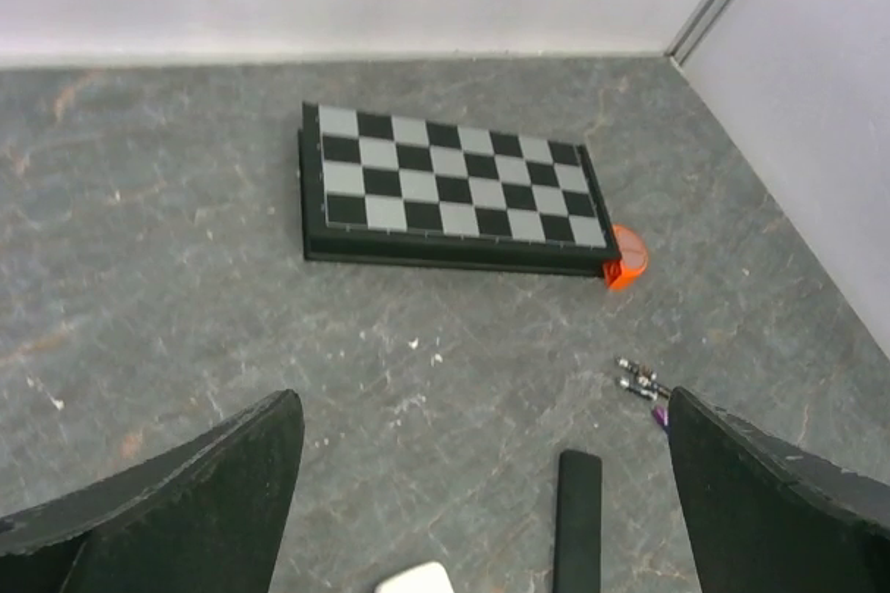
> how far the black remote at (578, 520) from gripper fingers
About 16.4 in.
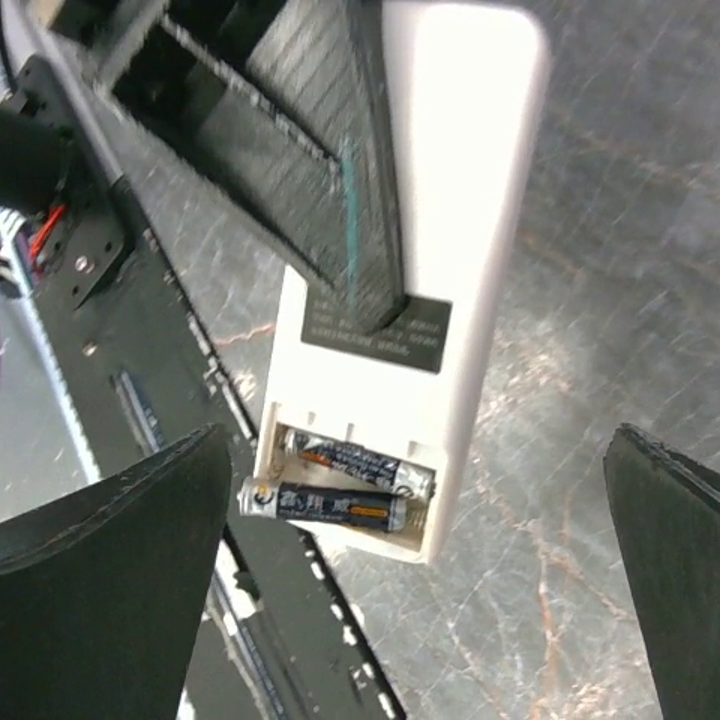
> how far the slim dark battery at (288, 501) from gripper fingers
About 1.5 in.
